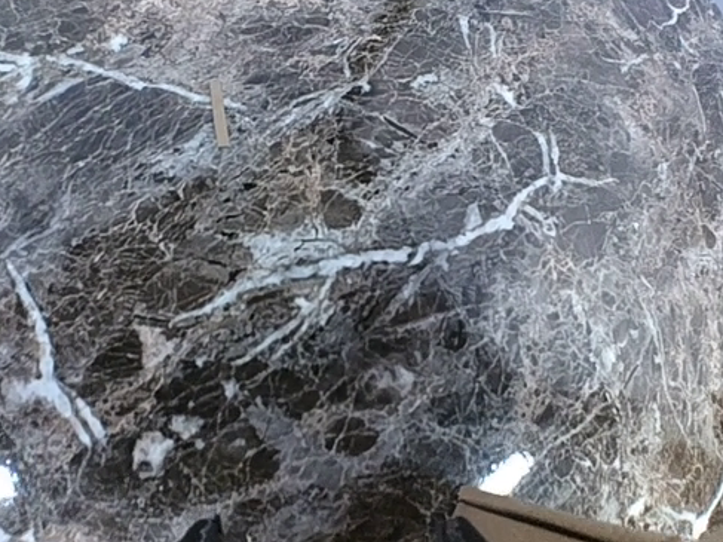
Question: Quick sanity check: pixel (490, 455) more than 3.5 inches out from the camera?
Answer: yep

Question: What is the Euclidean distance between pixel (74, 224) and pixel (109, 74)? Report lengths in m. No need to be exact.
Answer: 0.06 meters

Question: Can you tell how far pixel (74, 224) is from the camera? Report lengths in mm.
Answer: 160 millimeters

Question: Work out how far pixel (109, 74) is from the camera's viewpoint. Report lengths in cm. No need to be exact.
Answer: 18 centimeters

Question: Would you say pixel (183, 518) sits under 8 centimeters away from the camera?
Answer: nope

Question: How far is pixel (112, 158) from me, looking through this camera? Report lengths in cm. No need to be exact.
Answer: 17 centimeters

